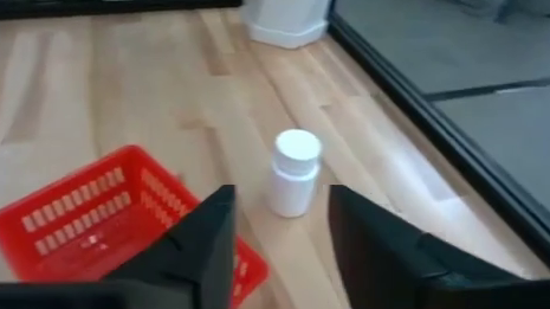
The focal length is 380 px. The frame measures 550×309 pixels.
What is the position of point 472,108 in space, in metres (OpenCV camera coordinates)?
(1.045, -0.246, 2.086)

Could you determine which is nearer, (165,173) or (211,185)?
(165,173)

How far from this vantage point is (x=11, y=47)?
1.585ft

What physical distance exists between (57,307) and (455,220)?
37.8 cm

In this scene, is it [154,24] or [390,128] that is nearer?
[390,128]

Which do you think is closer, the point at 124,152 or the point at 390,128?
the point at 124,152

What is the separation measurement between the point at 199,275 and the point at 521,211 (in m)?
0.375

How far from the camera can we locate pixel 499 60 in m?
2.533

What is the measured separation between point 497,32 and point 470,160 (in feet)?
9.827

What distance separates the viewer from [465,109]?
6.787 feet

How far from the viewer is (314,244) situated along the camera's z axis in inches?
12.73

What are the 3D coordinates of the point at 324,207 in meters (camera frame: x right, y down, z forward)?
(0.044, 0.048, 0.353)

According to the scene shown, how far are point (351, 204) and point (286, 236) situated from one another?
240 millimetres

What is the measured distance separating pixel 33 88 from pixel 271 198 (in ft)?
1.026

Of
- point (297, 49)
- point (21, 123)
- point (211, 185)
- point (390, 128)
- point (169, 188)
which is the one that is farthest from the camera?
point (297, 49)

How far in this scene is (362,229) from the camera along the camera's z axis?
85mm

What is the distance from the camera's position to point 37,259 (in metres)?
0.272

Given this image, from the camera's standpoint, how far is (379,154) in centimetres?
41.6

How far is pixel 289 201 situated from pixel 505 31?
3.230 m

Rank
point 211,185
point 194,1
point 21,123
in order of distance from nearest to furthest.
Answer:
1. point 211,185
2. point 21,123
3. point 194,1

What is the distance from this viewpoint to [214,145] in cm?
39.5

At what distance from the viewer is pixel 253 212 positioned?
339 mm

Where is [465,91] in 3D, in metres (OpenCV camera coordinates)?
(1.065, -0.353, 2.201)
